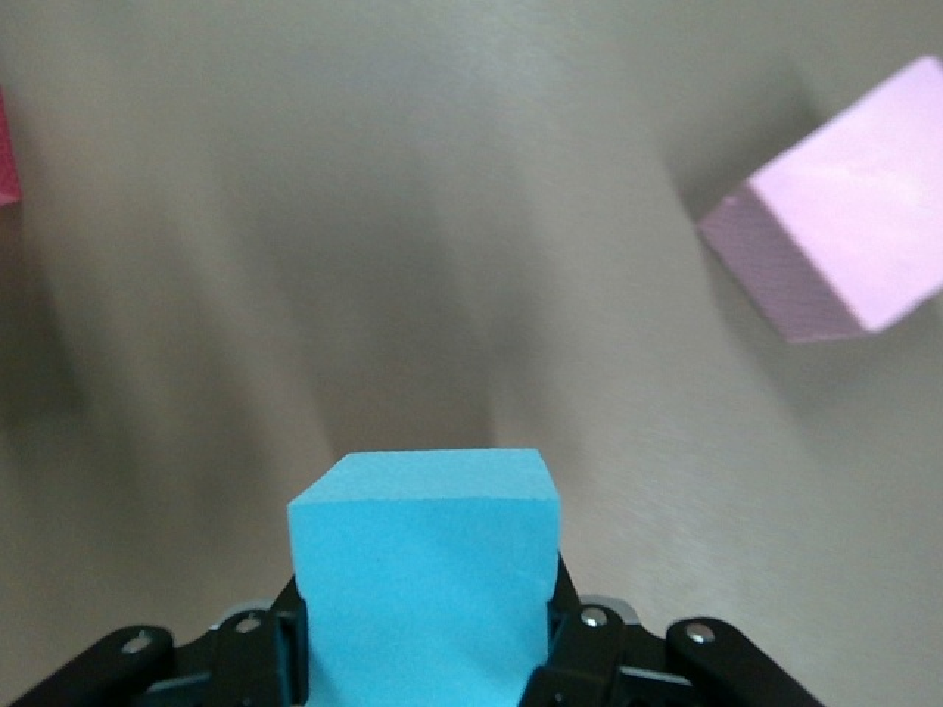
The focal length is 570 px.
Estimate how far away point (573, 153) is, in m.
0.240
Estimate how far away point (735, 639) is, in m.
0.104
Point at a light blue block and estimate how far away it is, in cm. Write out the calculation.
Pixel: (423, 551)
Edge pixels: (296, 578), (554, 578)
Span in pixels = 554 - 296 = 258 px
Actual span: about 5.5 cm
Distance from the camera = focal length * actual span / span in pixels = 570 * 5.5 / 258 = 12.2 cm
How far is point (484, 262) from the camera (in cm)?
24.2
